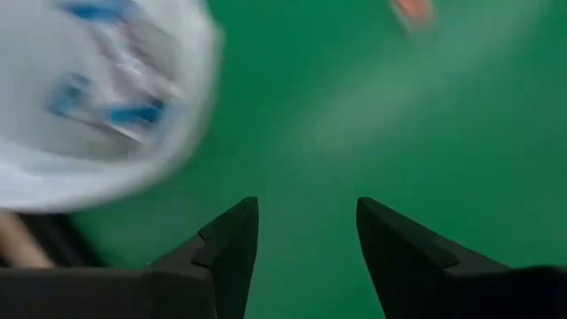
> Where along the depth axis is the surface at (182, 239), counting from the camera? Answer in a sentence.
The camera is 25 centimeters from the surface at (182, 239).
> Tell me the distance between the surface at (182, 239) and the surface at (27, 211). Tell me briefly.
12 centimeters
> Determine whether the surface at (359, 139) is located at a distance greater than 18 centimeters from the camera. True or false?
true
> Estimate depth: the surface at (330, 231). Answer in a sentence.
The camera is 27 centimeters from the surface at (330, 231).
